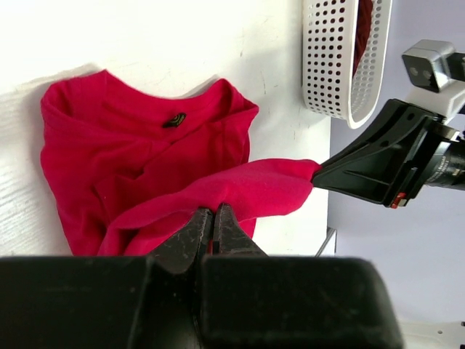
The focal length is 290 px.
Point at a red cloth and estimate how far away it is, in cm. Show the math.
Location: (128, 177)
Opposite edges: (41, 162), (315, 162)
Size in the image = 315 − 41 = 274 px
Real size ≈ 24.1 cm
Depth = focal length × real size ÷ size in the image = 290 × 24.1 ÷ 274 = 25.5 cm
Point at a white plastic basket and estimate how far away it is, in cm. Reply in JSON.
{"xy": [335, 94], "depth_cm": 43.0}
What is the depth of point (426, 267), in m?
0.73
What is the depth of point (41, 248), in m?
0.19
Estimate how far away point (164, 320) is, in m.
0.05
